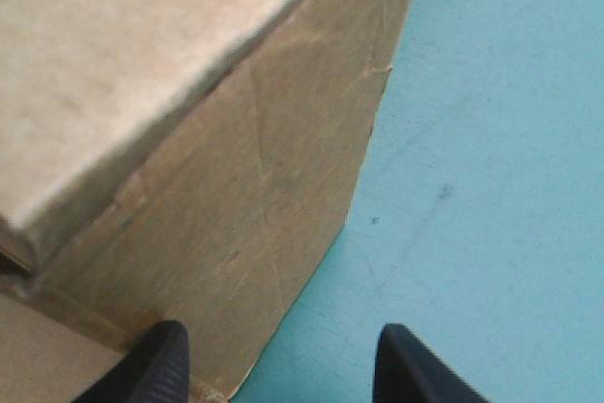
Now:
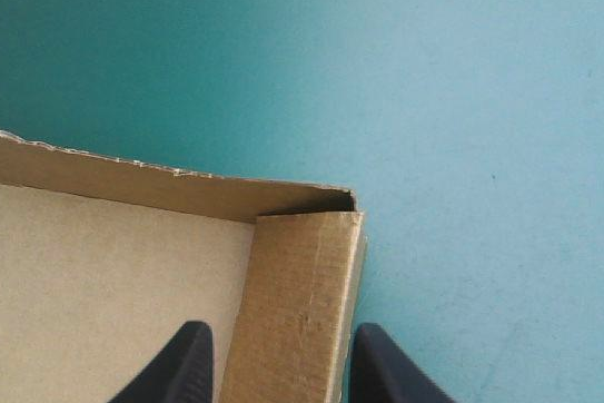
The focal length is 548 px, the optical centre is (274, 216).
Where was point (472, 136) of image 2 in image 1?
out of view
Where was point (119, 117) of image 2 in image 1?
out of view
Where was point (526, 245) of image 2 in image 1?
[510, 28]
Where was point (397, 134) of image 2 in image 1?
out of view
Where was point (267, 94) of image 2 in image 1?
out of view
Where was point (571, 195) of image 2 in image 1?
out of view
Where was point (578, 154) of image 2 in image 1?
out of view
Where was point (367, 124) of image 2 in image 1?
out of view
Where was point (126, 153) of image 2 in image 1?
out of view
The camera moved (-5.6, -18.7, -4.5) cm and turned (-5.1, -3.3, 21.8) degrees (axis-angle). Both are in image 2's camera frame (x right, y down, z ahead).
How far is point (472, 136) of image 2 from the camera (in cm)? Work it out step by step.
In image 1: out of view, so can't triangulate
Depth ~ 34.2 cm
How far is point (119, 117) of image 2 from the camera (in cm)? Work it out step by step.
In image 1: out of view, so can't triangulate
Depth ~ 38.0 cm
